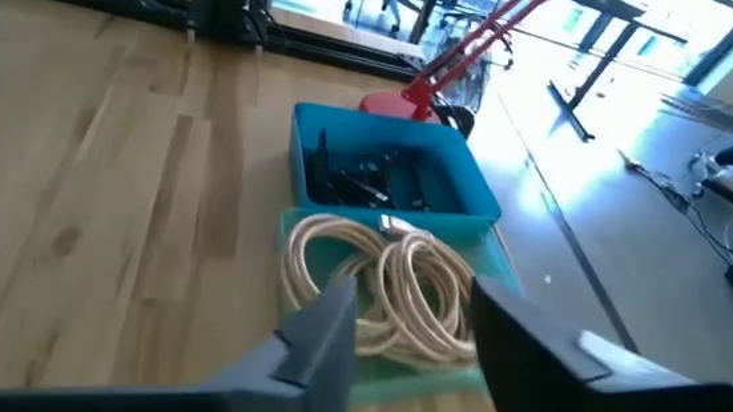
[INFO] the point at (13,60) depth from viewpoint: 0.55 m
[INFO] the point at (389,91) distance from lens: 0.80 m
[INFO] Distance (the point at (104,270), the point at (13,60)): 0.34 m
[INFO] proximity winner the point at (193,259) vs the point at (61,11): The point at (193,259)
